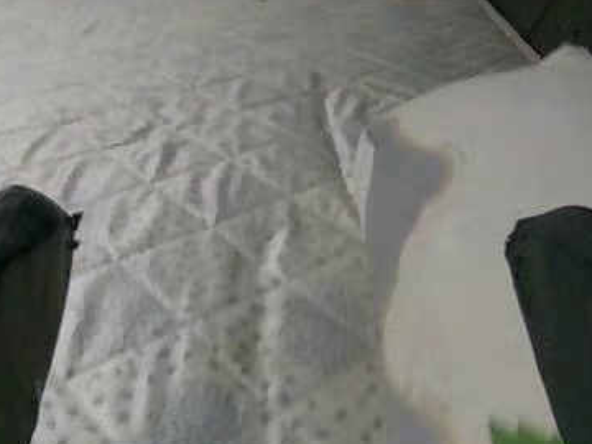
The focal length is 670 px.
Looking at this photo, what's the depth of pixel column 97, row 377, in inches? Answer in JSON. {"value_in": 17.4}
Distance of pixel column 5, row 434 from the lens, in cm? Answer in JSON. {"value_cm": 7.4}
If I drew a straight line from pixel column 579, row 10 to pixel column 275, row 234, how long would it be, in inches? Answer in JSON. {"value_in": 21.8}
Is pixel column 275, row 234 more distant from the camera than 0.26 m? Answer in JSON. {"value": true}
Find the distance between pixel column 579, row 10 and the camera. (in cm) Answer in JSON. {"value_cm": 88.2}
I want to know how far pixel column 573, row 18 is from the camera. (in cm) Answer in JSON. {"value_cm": 90.3}
